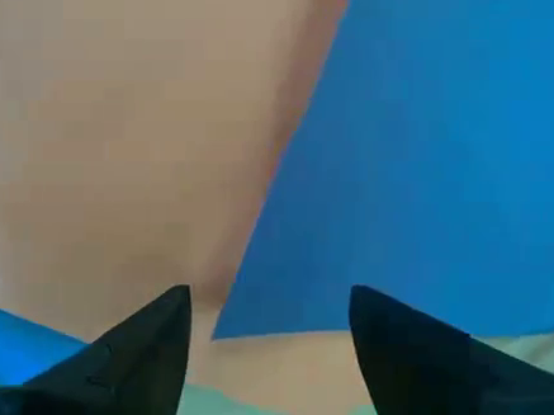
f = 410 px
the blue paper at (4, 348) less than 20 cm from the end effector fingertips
Yes.
